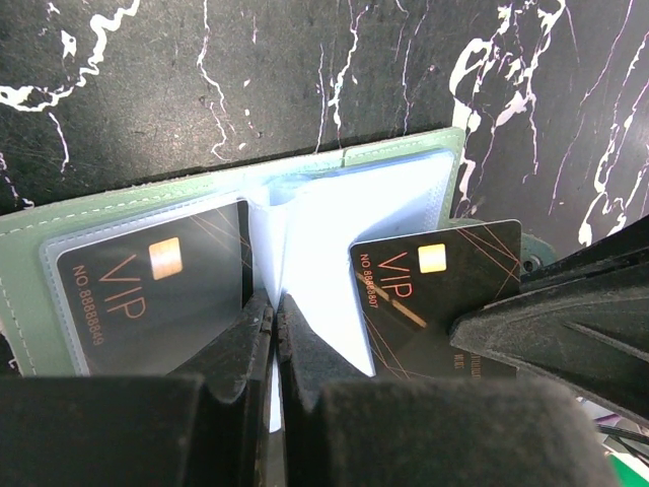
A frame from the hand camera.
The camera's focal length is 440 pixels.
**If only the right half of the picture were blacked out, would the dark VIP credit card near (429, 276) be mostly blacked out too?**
Yes.

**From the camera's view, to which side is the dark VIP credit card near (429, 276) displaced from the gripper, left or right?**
Right.

